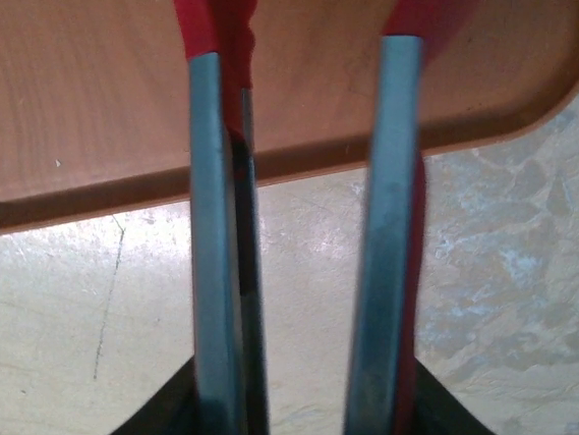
How far is pixel [506, 37] from where the picture was taken? 14.0 centimetres.
How much farther into the scene does pixel [336, 233] lie than pixel [193, 425]? 10.7 centimetres.
how far away is pixel [449, 363] from the camera in this shot 22.1 centimetres.
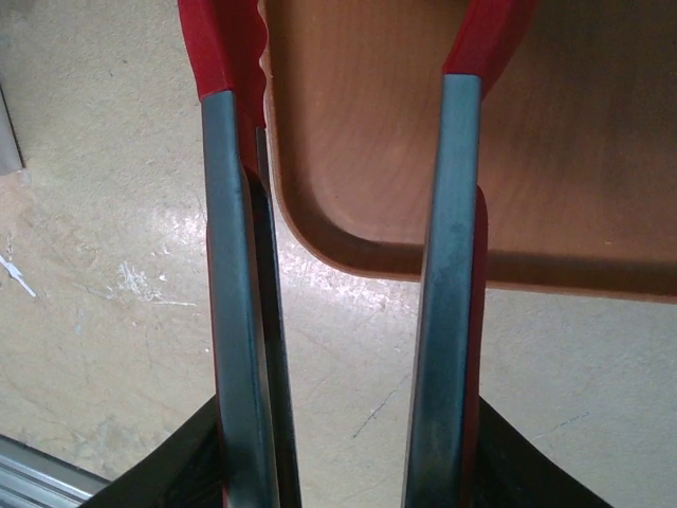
How far is pixel [541, 409] from where the picture was taken? 17.6 centimetres.
How much farther into the scene does pixel [10, 302] lie than pixel [216, 71]? 16.5 centimetres.
how far away is pixel [113, 321] from the camera in this shot 21.9 centimetres.
